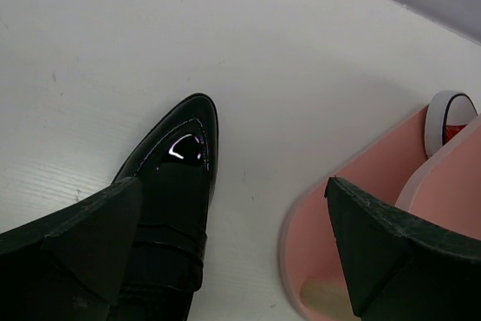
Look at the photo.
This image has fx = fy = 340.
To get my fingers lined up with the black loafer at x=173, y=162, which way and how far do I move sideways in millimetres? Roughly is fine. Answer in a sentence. Measured sideways from the fingers, the position of the black loafer at x=173, y=162 is 58 mm left.
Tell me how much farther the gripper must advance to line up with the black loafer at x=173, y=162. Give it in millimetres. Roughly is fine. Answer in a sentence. Along the gripper's pointing direction, the black loafer at x=173, y=162 lies ahead of the fingertips by 94 mm.
